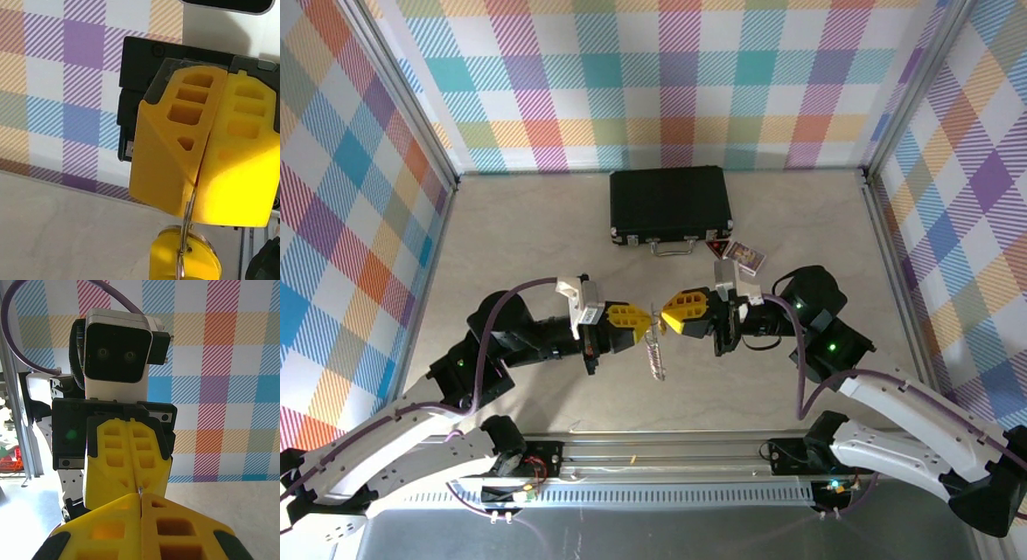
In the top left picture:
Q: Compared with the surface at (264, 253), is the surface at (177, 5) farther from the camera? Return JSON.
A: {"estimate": true}
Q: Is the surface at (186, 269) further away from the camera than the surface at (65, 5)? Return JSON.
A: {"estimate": false}
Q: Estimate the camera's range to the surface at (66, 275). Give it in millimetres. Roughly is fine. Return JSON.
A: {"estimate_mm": 573}
